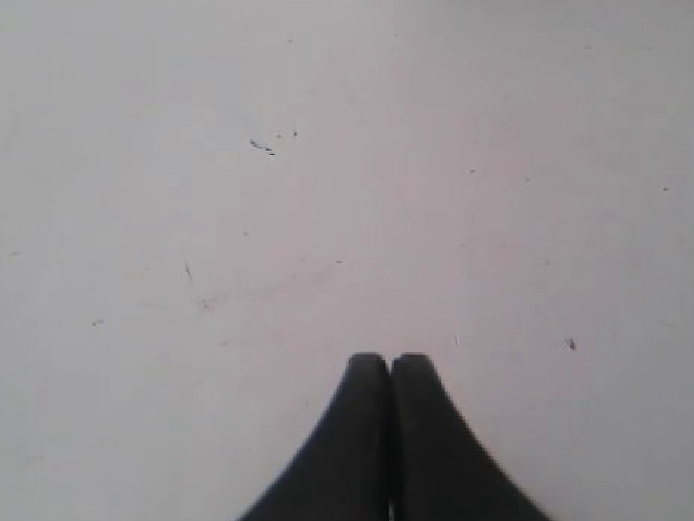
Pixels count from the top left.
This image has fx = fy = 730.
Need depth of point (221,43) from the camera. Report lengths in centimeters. 35.5 cm.
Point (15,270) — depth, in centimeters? 26.3 cm.
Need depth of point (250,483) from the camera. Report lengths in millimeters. 217 mm.
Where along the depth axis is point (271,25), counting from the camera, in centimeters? 36.7 cm.
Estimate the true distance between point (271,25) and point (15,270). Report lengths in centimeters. 17.8 cm.
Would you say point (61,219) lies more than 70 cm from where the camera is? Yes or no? No.
